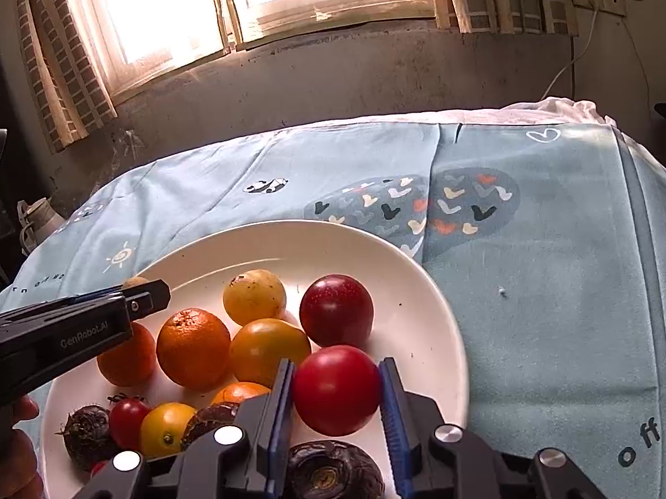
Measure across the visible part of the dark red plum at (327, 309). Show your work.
Physical span ≈ 3.8 cm
Edges: (299, 308), (373, 313)
Span in the image = sqrt((373 - 299)^2 + (313 - 308)^2) = 74 px
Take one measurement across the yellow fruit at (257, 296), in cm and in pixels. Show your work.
Physical span ≈ 3.7 cm
Edges: (223, 303), (285, 291)
Span in the image = sqrt((285 - 223)^2 + (303 - 291)^2) = 63 px
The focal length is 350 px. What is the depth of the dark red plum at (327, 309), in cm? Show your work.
Distance from the camera = focal length * physical span / span in the image = 350 * 3.8 / 74 = 18.0 cm
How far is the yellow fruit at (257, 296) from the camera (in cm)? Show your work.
Distance from the camera = focal length * physical span / span in the image = 350 * 3.7 / 63 = 20.6 cm
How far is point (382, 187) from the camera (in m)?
0.272
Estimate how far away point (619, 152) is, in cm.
24.5
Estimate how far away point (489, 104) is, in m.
0.808
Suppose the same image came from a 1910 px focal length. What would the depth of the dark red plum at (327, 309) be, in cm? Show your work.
Distance from the camera = focal length * physical span / span in the image = 1910 * 3.8 / 74 = 98.1 cm
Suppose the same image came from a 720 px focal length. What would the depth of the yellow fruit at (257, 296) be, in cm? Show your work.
Distance from the camera = focal length * physical span / span in the image = 720 * 3.7 / 63 = 42.3 cm
